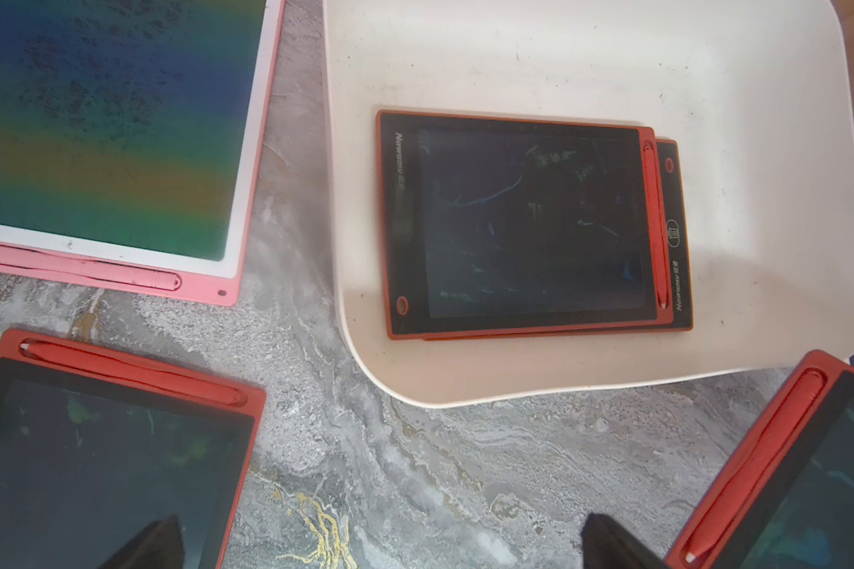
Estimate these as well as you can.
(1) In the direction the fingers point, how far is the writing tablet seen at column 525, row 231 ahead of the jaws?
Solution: 22.5cm
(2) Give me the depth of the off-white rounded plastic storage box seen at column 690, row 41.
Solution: 33.6cm
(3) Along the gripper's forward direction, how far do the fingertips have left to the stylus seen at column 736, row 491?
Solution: 8.4cm
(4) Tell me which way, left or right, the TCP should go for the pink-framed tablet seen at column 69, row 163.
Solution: Left
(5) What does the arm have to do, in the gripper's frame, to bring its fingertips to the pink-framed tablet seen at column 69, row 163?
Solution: Left: 18.0cm, up: 4.6cm, forward: 18.7cm
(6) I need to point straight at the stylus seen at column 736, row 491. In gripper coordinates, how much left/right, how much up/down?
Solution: Right: 17.8cm, down: 8.7cm
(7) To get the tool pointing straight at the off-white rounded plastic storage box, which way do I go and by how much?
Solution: Right: 24.9cm, up: 11.1cm
